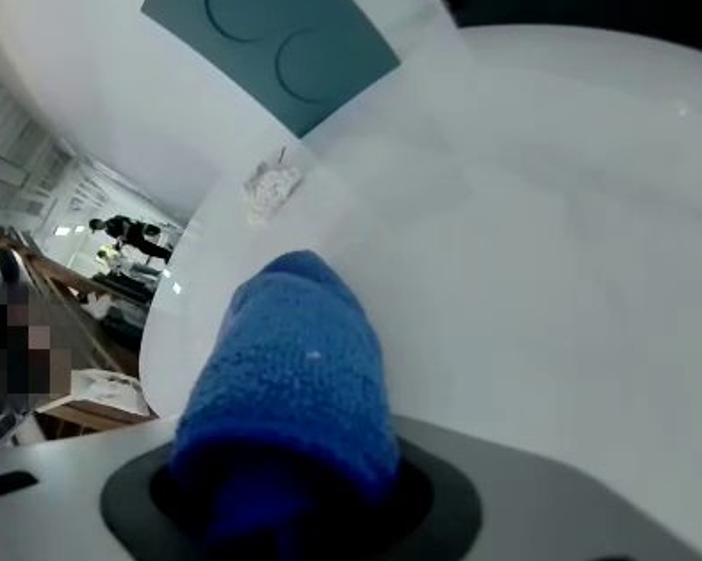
### Report the depth value at pixel x=316, y=47. Measure in centimeters. No need to be exact.
Close to 22 cm.

### What's the camera depth reading for pixel x=378, y=278? Measure in centimeters. No need to be exact.
I'd estimate 14 cm.

### How much distance lies between pixel x=316, y=47 and pixel x=371, y=248, point to point? Measure in centimeters. No need to be exact.
Straight line: 23 cm.

